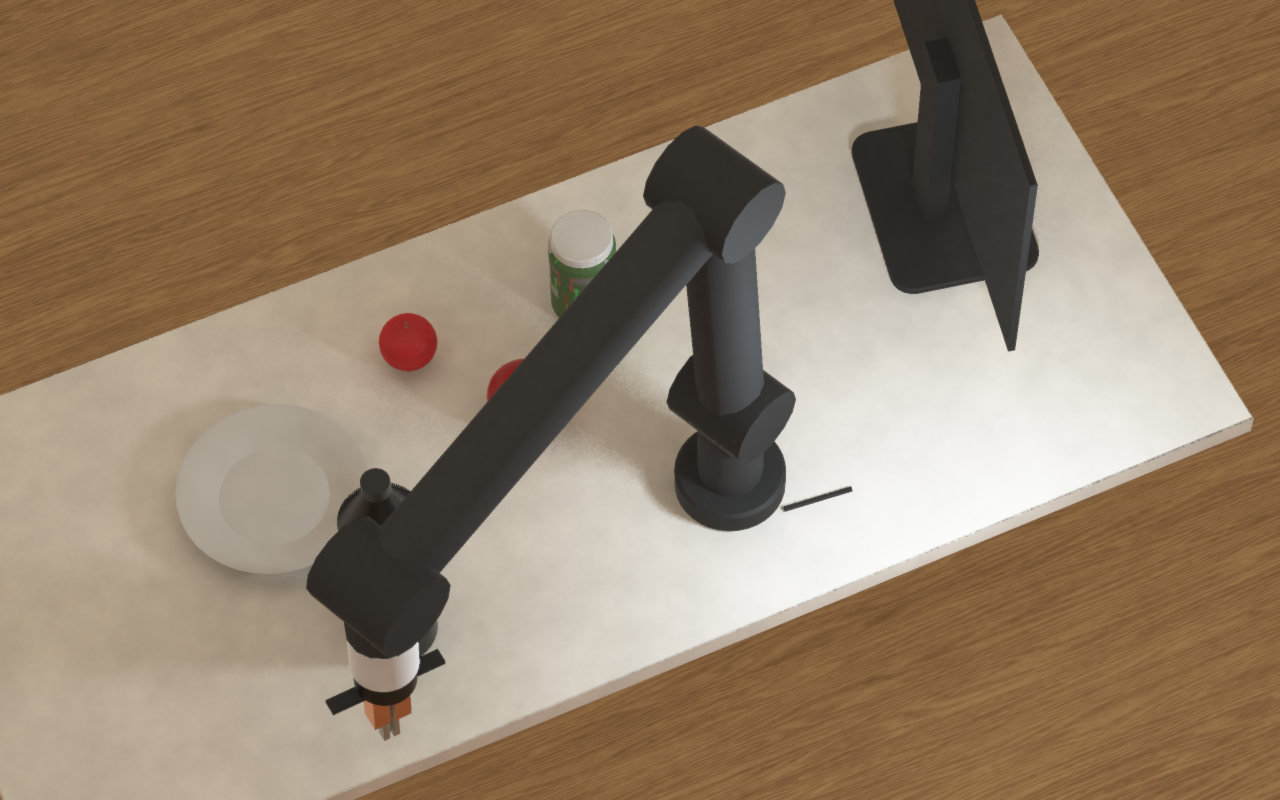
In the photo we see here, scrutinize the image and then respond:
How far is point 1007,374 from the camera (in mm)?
4177

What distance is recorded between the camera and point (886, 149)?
4319mm

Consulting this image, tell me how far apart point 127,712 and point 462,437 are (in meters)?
0.638

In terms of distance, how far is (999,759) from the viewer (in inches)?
196.15

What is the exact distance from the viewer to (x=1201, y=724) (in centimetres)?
500.5

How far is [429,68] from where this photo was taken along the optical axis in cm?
556.1

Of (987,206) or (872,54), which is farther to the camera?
(872,54)

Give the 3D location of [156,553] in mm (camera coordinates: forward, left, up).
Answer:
(4076, 516, -164)

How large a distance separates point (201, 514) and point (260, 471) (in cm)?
8.3

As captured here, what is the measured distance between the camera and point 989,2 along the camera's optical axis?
5.610 metres

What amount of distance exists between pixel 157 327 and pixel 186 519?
1300 mm

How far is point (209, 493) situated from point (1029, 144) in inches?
39.81

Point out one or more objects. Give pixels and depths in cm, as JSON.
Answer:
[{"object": "jar", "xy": [577, 254], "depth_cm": 410.3}, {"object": "monitor", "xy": [953, 169], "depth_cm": 418.1}]

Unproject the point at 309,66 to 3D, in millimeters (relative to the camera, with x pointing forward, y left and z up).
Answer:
(5566, 482, 486)

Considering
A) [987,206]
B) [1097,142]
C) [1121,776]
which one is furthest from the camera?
[1097,142]

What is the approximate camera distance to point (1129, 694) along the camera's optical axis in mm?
5028

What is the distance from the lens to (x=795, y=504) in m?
4.089

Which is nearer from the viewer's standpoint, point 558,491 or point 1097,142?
point 558,491
